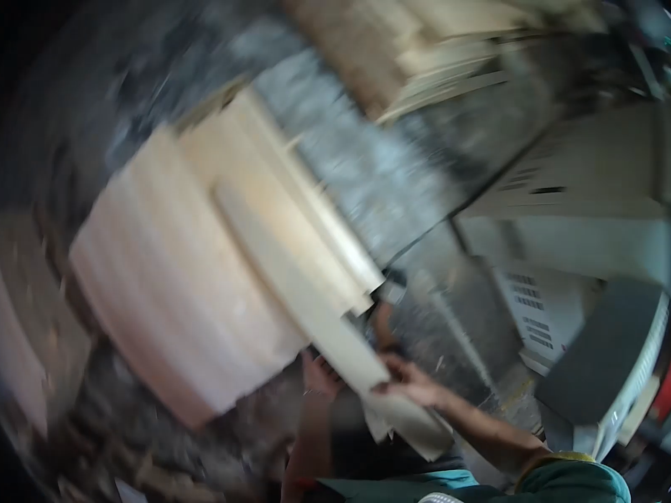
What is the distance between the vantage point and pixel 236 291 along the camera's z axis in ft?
2.285

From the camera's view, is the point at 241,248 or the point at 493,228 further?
the point at 493,228

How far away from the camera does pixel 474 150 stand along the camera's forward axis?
42.55 inches

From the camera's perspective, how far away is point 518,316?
1030 mm

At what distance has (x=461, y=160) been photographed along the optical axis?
1072mm

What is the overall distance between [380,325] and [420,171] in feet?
2.227

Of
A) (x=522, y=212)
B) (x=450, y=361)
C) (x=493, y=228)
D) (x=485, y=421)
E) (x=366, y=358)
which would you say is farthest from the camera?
(x=450, y=361)

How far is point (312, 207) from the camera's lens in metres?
0.834

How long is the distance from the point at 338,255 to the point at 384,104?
572 mm

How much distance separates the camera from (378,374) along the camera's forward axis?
418 mm

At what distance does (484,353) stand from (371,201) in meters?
1.066

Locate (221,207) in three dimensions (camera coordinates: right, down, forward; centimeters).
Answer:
(-33.7, -12.9, 70.6)

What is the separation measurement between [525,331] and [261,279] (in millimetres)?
1281

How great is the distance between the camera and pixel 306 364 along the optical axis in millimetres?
513

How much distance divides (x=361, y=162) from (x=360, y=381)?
2.861 ft

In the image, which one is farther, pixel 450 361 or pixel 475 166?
pixel 450 361

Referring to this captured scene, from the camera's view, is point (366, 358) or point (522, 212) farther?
point (522, 212)

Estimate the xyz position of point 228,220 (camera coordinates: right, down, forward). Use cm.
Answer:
(-31.3, -8.9, 70.6)

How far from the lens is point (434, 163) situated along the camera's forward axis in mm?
1064

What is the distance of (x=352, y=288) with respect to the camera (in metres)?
0.845

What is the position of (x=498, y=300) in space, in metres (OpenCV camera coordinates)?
(0.833, 0.254, 1.121)

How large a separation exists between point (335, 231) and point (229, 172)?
39.2 centimetres

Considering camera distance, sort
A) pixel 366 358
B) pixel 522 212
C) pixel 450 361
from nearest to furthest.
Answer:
1. pixel 366 358
2. pixel 522 212
3. pixel 450 361
